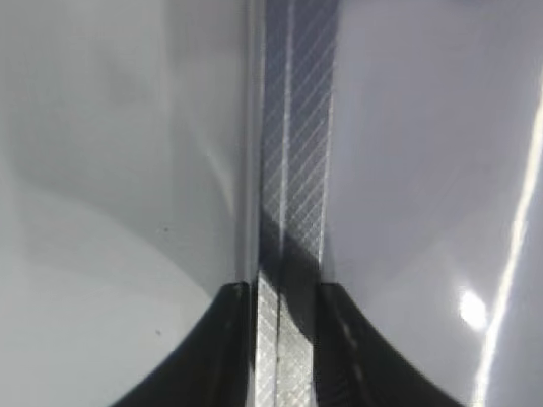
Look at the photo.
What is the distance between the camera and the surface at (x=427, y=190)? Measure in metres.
0.127 metres.
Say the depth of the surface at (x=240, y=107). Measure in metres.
The depth is 0.113 metres.
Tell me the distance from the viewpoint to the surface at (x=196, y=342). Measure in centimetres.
Approximately 8.9 centimetres.
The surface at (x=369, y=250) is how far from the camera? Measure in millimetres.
Maybe 130 millimetres.
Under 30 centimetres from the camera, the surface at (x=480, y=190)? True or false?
True.
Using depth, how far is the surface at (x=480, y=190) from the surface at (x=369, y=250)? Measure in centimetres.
Roughly 3.3 centimetres in a straight line.
